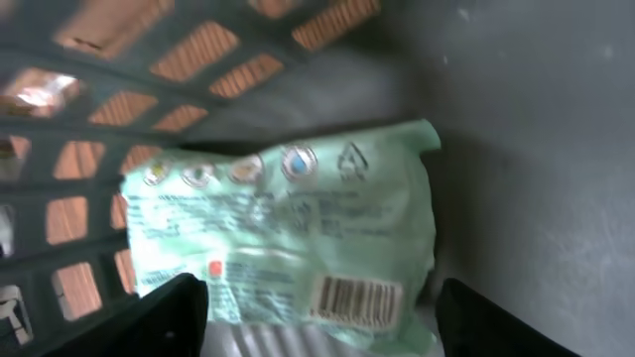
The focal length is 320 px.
**Question:** What would it take, sideways and vertically, for the arm to point at the pale green packet? Use m. No need to be exact.
**Answer:** left: 0.01m / up: 0.01m

**Question:** find the forward offset of the pale green packet from the fingertips along the tool axis
Use m. No need to be exact.
**Answer:** 0.02m

